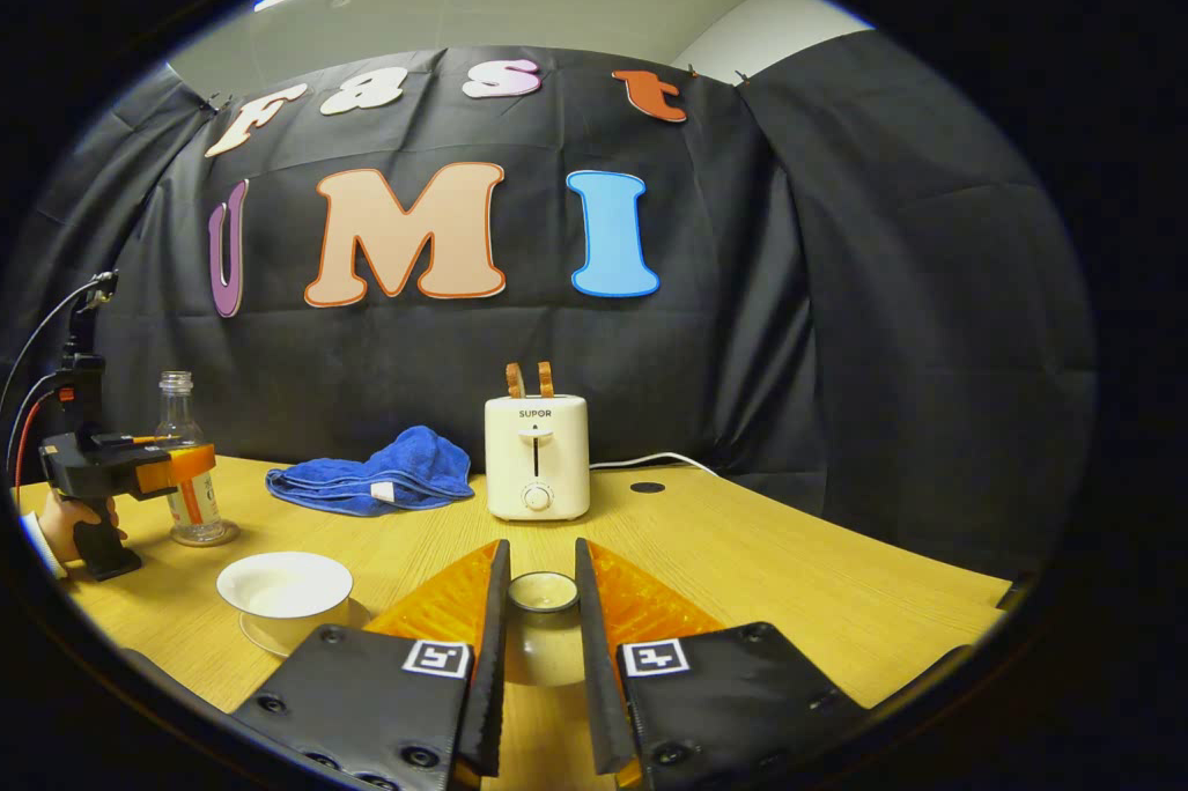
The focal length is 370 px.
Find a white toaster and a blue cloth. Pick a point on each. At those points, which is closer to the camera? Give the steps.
White toaster: at (532, 424), depth ≈ 44.5 cm
Blue cloth: at (420, 463), depth ≈ 58.0 cm
Comparison: 44.5 < 58.0
Closer: white toaster
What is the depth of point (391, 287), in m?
0.62
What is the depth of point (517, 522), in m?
0.46
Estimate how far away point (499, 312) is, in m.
0.67
